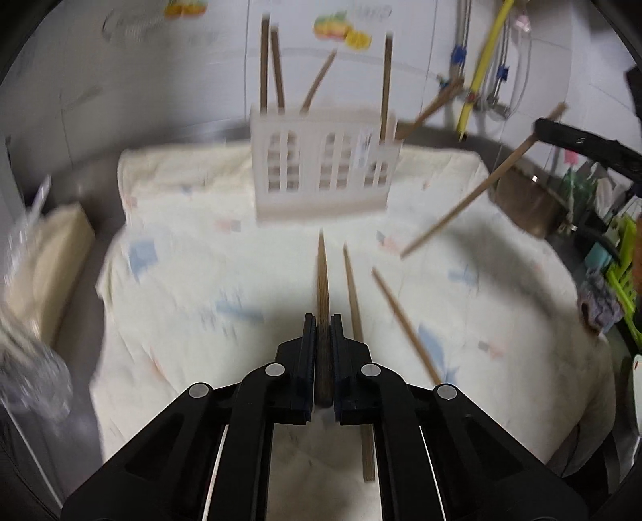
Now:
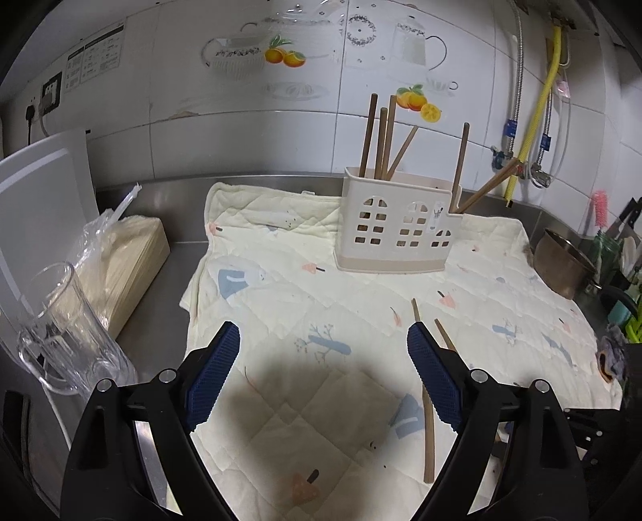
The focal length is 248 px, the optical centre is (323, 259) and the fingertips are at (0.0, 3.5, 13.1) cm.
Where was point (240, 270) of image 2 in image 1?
[151, 242]
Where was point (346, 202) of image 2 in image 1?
[252, 146]
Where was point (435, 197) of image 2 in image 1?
[358, 128]
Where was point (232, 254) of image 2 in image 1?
[146, 226]
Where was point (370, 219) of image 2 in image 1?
[280, 161]
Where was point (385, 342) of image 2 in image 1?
[306, 303]
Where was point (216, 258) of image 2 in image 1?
[129, 233]
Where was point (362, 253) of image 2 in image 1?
[280, 200]
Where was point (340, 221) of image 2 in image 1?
[252, 168]
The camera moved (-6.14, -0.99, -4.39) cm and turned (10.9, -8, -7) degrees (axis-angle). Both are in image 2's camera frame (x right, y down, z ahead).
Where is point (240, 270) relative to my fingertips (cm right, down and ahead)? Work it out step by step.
Match in image 1: (151, 242)
Lens distortion: too large to triangulate
Depth ≈ 32.5 cm
Right of the camera ≈ -11.3 cm
Down from the camera ≈ 1.5 cm
From the fingertips = (right, down, depth) − fingertips = (-11.3, 1.5, 32.5) − (0.0, 3.5, 13.1) = (-11.3, -2.0, 19.4) cm
Between the fingers? no
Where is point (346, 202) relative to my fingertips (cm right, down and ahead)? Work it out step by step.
Match in image 1: (252, 146)
Lens distortion: too large to triangulate
Depth ≈ 32.0 cm
Right of the camera ≈ 3.1 cm
Down from the camera ≈ -7.5 cm
From the fingertips = (right, down, depth) − fingertips = (3.1, -7.5, 32.0) − (0.0, 3.5, 13.1) = (3.1, -11.0, 18.9) cm
Between the fingers? no
